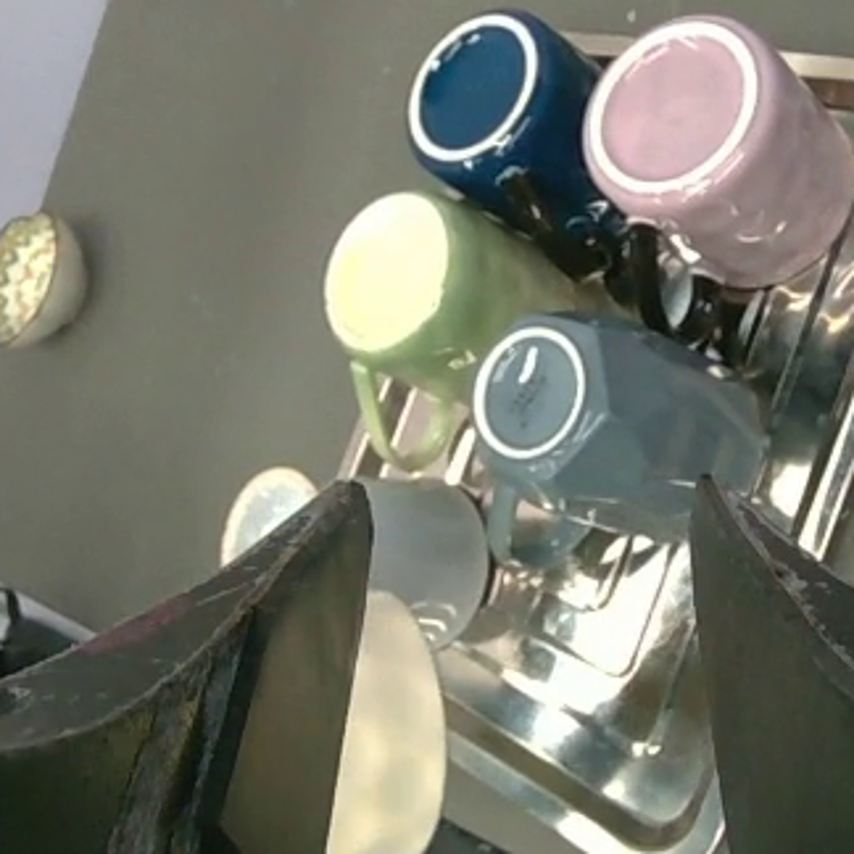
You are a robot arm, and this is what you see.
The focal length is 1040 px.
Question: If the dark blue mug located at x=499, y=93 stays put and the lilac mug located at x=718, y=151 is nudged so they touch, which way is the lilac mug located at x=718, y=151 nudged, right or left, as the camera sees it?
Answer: left

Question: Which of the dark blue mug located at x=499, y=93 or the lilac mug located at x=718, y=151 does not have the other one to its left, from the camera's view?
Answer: the dark blue mug

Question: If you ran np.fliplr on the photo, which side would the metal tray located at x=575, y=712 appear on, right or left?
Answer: left

